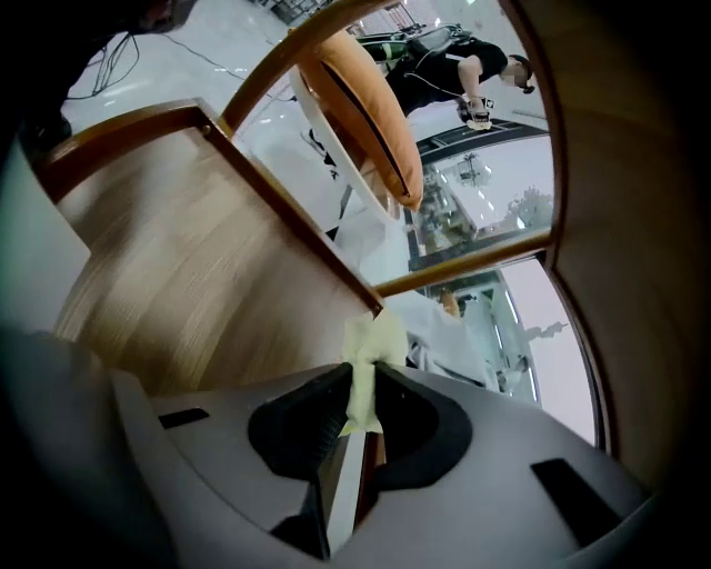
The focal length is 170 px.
The spot at pixel (x=301, y=296) sits 12.7 cm from the camera.
The spot at pixel (x=328, y=151) has a depth from the camera of 25.0 cm.
Checking the spot at pixel (x=227, y=237) against the spot at pixel (x=421, y=137), the farther from the camera turns out to be the spot at pixel (x=421, y=137).
Looking through the camera, the spot at pixel (x=428, y=361) is about 31.2 cm away.
From the lens, the pale yellow cloth near (x=367, y=367) is about 10.3 cm away.
